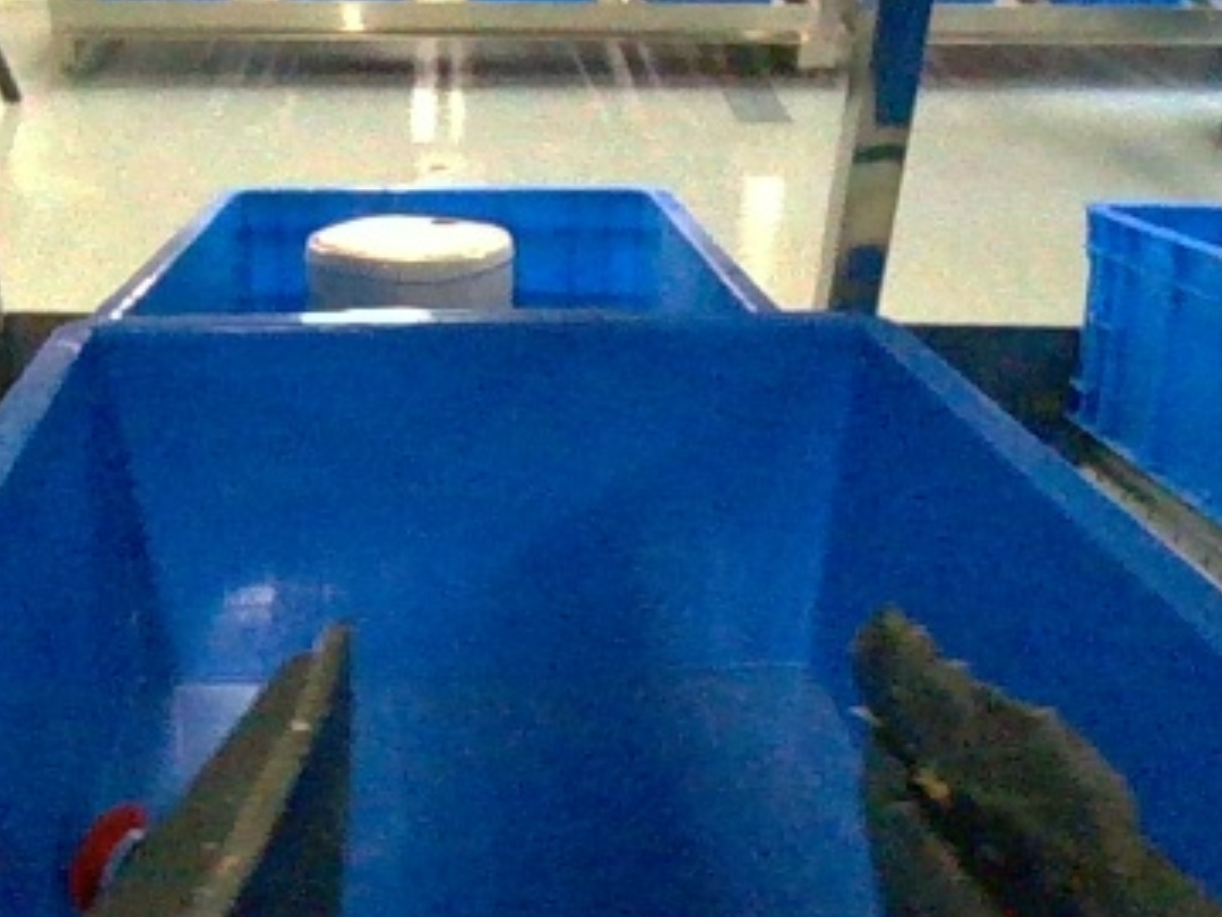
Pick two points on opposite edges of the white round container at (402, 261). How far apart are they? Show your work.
Real size ≈ 13.8 cm
Opposite edges: (307, 261), (510, 261)
Apparent size = 510 − 307 = 203 px
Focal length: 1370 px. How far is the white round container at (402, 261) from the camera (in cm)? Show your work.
Depth = focal length × real size / apparent size = 1370 × 13.8 / 203 = 93.1 cm
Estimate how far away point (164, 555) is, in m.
0.612
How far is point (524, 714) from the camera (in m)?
0.609
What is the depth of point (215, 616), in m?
0.621
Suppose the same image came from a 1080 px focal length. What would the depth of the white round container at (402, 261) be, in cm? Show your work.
Depth = focal length × real size / apparent size = 1080 × 13.8 / 203 = 73.4 cm
